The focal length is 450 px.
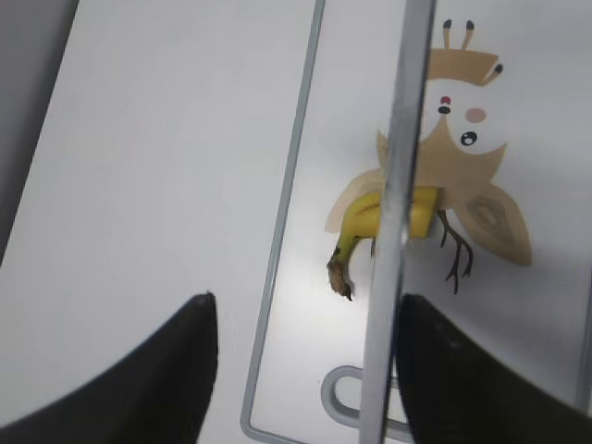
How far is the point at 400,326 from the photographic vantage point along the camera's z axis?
11.2 cm

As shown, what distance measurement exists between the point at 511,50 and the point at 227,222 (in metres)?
0.25

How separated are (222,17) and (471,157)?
0.768 feet

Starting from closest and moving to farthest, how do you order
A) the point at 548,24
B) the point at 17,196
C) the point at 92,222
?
the point at 548,24, the point at 92,222, the point at 17,196

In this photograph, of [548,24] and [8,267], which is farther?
[8,267]

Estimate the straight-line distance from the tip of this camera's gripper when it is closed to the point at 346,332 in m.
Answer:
0.22

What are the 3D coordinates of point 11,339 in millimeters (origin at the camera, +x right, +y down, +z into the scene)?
(-261, 119, 417)

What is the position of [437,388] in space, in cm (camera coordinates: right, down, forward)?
(2.7, 3.6, 9.0)

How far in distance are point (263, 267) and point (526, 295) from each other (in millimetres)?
188

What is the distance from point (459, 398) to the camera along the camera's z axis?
7.8cm

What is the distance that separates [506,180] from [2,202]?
0.45 m

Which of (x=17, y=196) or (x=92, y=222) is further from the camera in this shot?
(x=17, y=196)

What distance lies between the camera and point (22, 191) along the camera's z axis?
1.454ft

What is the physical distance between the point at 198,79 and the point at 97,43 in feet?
0.36

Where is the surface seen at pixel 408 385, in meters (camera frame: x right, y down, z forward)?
(0.026, 0.042, 0.107)

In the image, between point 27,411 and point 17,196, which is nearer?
point 27,411

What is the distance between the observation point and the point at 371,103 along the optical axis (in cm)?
34.4

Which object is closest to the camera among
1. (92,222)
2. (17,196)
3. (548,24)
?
(548,24)

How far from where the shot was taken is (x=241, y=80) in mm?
377

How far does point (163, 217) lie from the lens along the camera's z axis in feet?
1.26

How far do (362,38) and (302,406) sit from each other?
28.1 cm

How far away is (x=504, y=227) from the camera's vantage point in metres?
0.31

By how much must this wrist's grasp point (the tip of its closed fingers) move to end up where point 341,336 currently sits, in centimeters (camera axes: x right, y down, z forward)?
(2.9, 6.2, 21.3)

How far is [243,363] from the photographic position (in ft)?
1.16

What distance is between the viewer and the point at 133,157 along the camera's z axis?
1.307ft

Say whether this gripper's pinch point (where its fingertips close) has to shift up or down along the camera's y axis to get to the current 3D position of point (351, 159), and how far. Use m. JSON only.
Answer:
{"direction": "up", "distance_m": 0.069}

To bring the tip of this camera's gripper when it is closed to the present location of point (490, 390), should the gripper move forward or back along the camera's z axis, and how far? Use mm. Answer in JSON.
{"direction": "back", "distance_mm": 44}
